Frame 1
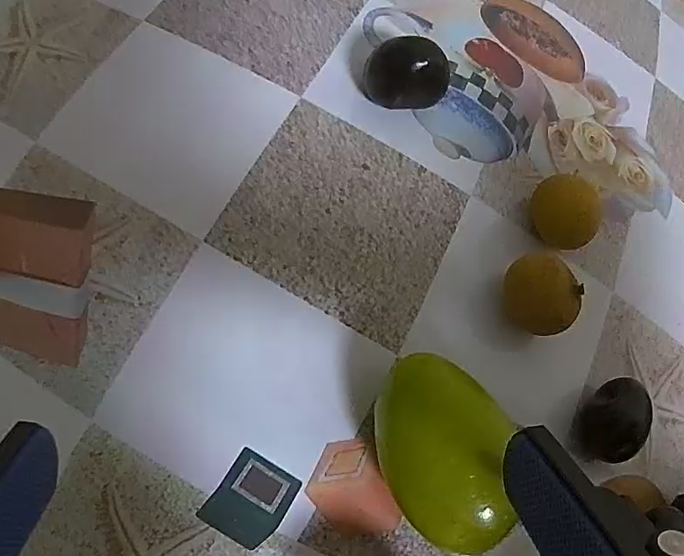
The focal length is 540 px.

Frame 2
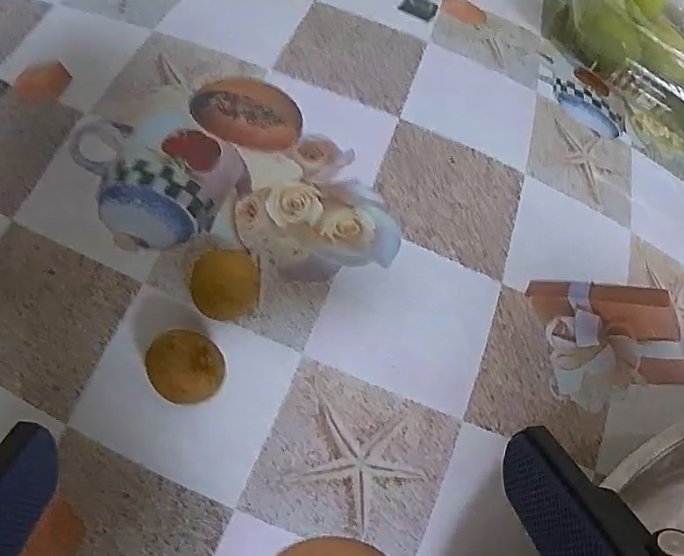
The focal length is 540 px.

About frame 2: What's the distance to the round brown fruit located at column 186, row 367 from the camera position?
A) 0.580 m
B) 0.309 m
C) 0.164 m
C
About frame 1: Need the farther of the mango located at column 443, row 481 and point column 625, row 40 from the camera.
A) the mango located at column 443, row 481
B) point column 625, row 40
B
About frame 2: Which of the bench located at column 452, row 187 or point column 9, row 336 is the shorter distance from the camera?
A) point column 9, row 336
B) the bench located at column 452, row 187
A
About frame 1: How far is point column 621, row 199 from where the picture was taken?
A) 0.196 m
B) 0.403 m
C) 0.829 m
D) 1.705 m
A
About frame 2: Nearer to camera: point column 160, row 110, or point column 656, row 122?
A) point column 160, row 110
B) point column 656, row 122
A
